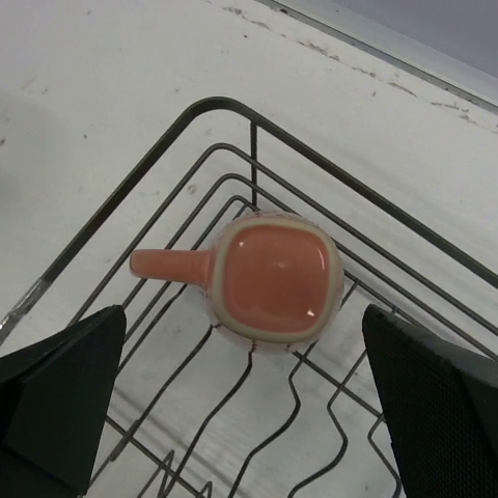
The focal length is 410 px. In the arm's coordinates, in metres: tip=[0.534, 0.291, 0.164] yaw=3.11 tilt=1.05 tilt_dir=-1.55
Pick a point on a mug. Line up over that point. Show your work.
Mug: pixel (272, 280)
Spot straight below the gripper: (244, 306)
Gap right in the image ≈ 0.011 m
Gap up in the image ≈ 0.010 m
Image right, in the arm's axes = (cos(yaw), sin(yaw)) = (cos(3.11), sin(3.11)) = (-1.000, 0.032)
Image up, in the arm's axes = (-sin(yaw), cos(yaw)) = (-0.032, -1.000)
Move = gap right · image right + gap up · image up = 0.011 · (-1.000, 0.032) + 0.010 · (-0.032, -1.000) = (-0.011, -0.010) m
Goal = tip + move = (0.534, 0.291) + (-0.011, -0.010) = (0.523, 0.281) m
Length of the move = √((-0.011)² + (-0.010)²) = 0.015 m
Lined up to begin with (within 0.02 m)? 0.015 < 0.02, so yes
